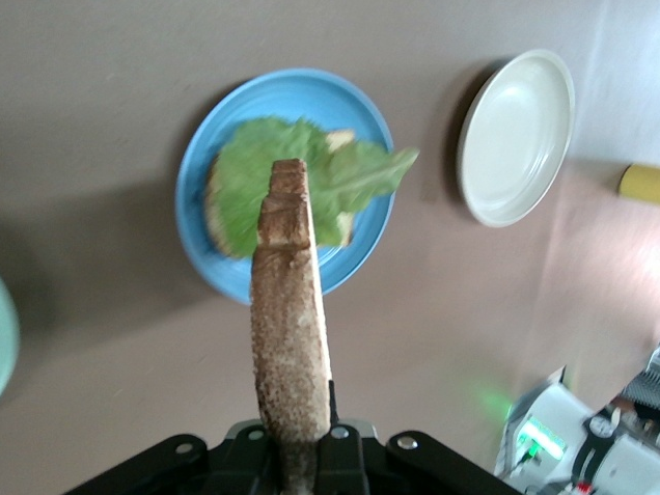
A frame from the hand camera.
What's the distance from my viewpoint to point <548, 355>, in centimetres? 80.4 cm
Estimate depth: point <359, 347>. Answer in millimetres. 483 mm
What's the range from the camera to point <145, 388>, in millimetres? 350 mm
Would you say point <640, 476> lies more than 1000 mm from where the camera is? No
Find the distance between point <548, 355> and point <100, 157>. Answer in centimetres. 84.8 cm
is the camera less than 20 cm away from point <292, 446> Yes
